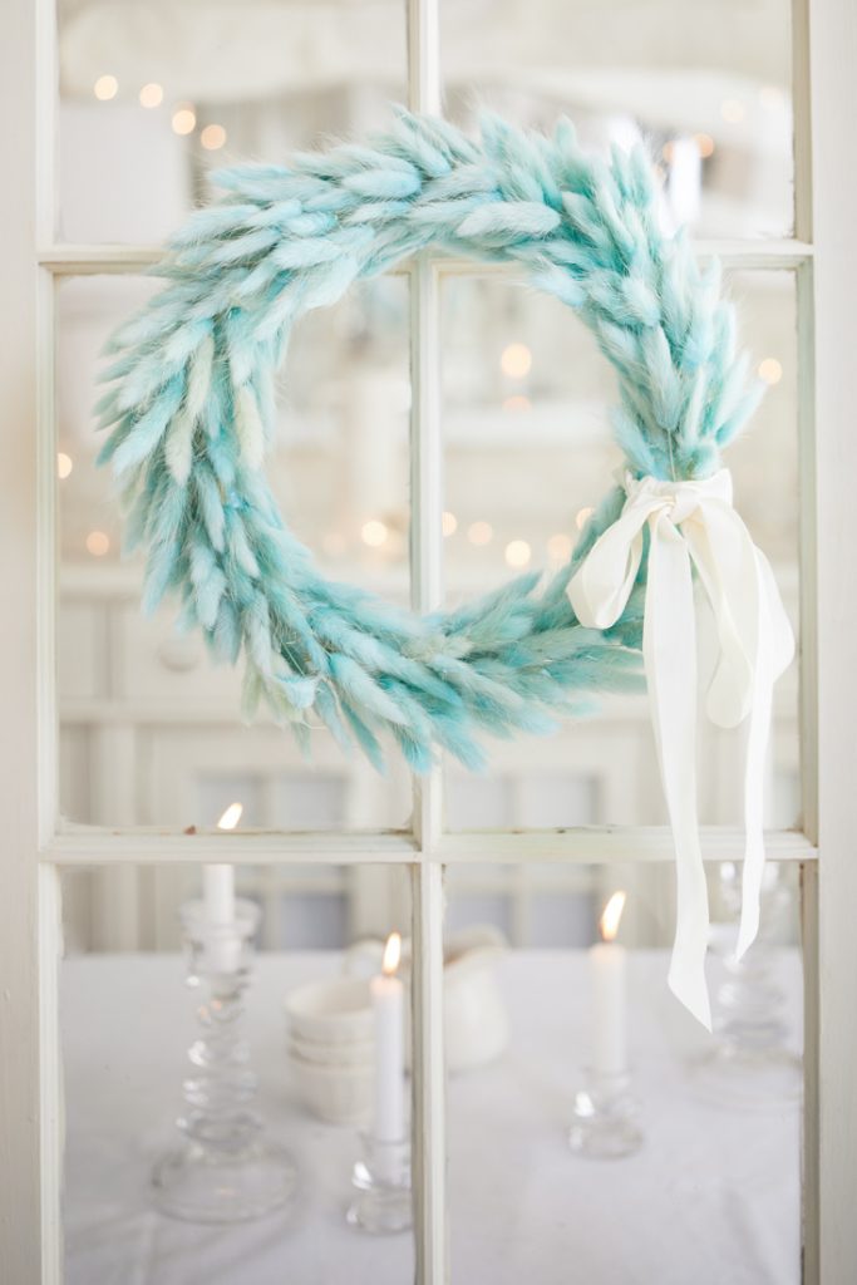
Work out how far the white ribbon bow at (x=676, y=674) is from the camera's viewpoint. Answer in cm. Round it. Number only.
98
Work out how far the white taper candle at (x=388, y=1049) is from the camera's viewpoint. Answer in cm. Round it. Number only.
116
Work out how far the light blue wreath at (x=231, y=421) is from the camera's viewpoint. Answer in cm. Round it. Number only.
99
